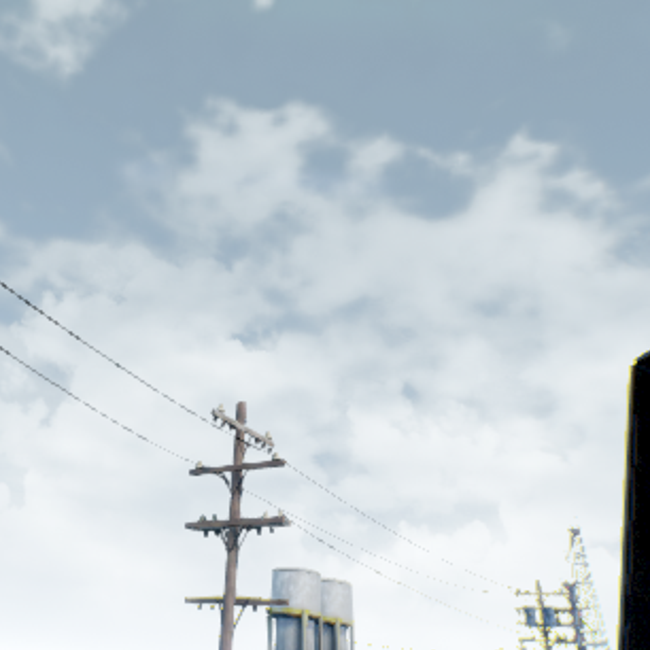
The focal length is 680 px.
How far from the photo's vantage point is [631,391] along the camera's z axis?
56.0 ft

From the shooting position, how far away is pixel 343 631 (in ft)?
199

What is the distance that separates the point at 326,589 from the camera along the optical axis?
6126 cm

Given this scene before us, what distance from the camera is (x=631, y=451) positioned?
16553 millimetres
